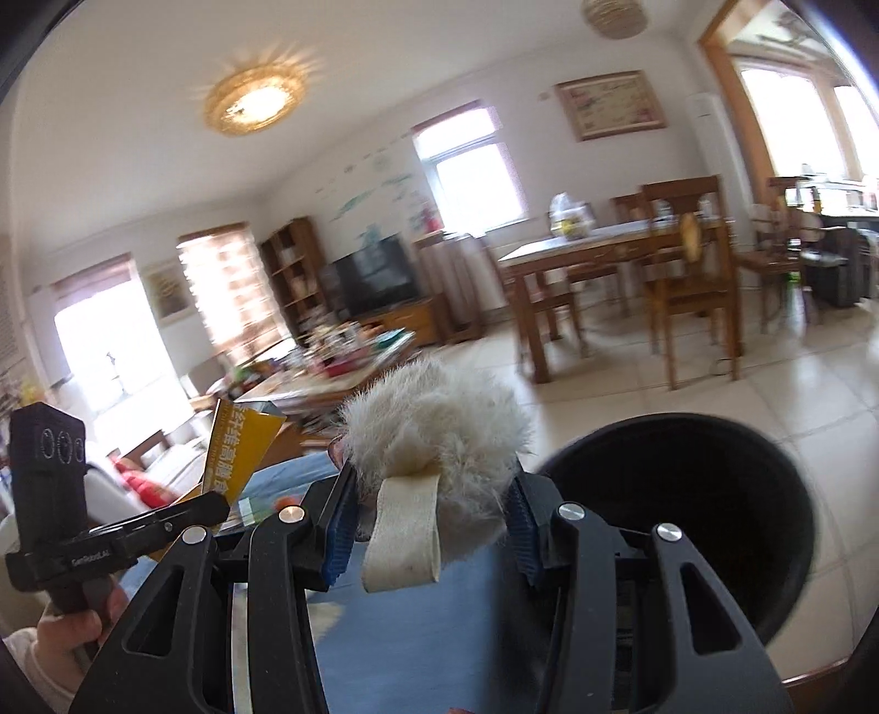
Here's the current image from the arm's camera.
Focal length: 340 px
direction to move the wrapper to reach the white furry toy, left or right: right
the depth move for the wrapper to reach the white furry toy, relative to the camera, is closer
